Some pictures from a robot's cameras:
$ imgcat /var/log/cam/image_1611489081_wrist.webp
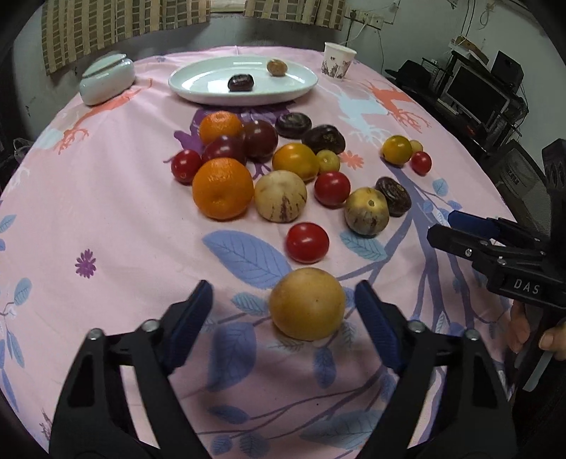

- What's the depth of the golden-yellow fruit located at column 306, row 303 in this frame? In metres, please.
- 0.111 m
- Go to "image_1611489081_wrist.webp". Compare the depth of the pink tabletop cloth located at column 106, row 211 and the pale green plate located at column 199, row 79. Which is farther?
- the pale green plate
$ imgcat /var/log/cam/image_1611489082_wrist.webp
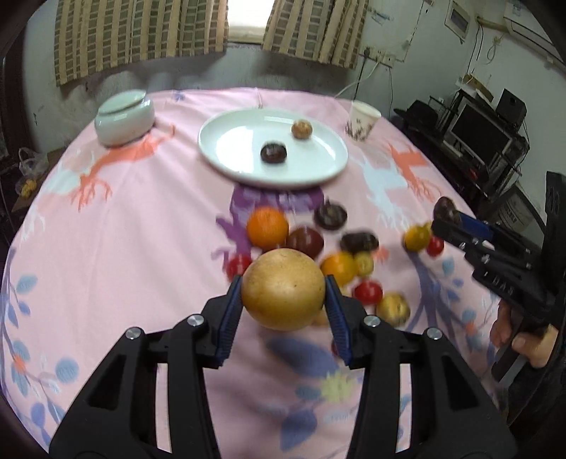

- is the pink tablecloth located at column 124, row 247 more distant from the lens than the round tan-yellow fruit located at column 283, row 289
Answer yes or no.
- yes
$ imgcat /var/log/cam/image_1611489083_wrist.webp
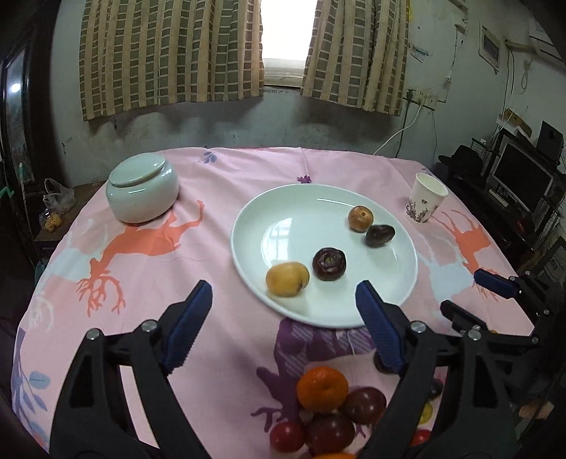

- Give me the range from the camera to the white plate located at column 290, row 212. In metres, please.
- 0.344 m
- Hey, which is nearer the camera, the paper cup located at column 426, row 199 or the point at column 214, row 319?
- the point at column 214, row 319
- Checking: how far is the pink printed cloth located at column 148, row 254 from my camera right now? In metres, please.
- 0.261 m
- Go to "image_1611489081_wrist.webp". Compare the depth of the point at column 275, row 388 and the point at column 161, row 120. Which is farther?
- the point at column 161, row 120
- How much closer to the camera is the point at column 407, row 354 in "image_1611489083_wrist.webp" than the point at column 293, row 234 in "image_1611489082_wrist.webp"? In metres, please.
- 0.159 m
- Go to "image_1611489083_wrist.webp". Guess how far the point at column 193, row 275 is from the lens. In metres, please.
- 0.246 m
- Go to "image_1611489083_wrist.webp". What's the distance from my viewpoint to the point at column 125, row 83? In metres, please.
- 0.617 m
